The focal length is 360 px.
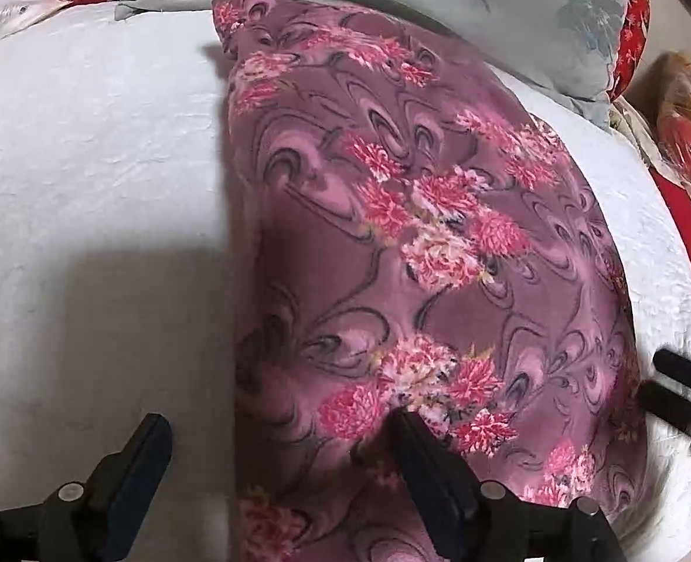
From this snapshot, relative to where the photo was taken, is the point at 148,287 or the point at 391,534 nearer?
the point at 391,534

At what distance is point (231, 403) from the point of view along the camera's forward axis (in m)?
0.114

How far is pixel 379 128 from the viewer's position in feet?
0.464

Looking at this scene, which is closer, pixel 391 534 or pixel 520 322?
pixel 391 534

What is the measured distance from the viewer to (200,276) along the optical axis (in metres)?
0.131

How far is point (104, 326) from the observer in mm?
110

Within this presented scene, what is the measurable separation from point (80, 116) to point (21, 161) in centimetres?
4.8

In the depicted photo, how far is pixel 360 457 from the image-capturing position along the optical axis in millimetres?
95

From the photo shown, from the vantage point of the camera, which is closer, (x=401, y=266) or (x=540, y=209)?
(x=401, y=266)

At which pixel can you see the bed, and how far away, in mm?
(36, 202), 128 mm

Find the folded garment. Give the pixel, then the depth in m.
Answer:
[417, 243], 0.121 m

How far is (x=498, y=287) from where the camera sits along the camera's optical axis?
0.126 meters

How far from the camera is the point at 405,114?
15.3 cm

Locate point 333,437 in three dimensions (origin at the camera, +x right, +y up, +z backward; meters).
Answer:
(-0.002, -0.043, -0.094)

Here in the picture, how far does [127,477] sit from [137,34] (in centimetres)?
35.0

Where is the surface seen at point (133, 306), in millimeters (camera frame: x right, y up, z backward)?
(-78, -8, -117)

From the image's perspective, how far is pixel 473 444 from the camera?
109mm

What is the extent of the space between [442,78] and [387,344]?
151mm

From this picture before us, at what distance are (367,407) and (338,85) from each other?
131 millimetres
